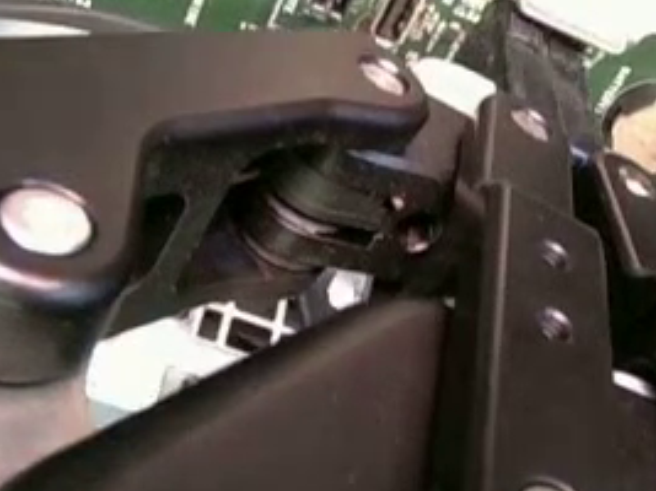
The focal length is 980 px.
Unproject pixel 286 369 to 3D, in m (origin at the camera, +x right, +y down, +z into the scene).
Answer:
(-0.003, 0.010, 0.079)

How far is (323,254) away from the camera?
118 mm

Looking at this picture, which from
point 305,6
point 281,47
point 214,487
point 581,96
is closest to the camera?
point 214,487

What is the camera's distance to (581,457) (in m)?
0.074

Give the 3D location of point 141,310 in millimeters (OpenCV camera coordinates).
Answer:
(-19, 7, 104)

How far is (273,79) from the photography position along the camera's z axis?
4.21 inches

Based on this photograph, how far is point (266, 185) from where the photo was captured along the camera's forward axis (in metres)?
0.116

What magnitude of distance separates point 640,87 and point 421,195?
0.112 m

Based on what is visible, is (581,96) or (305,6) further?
(305,6)

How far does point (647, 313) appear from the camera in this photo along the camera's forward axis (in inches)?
4.16

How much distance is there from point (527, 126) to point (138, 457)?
78mm

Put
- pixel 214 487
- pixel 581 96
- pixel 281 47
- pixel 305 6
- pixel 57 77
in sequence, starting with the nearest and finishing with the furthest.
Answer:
pixel 214 487 → pixel 57 77 → pixel 281 47 → pixel 581 96 → pixel 305 6

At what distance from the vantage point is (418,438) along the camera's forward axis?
0.079m

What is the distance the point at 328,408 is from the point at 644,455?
32 millimetres

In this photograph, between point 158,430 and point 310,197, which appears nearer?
point 158,430

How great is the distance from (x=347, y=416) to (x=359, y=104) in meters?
0.044

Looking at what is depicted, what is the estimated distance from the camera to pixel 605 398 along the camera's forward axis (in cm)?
8.2

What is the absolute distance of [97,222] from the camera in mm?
78

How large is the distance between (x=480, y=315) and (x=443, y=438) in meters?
0.013

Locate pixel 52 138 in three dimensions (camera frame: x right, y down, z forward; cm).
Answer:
(-2.2, -0.9, 8.4)

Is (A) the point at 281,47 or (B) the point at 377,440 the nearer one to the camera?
(B) the point at 377,440

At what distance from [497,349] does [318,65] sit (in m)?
0.047

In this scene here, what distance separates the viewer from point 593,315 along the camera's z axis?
3.61 inches
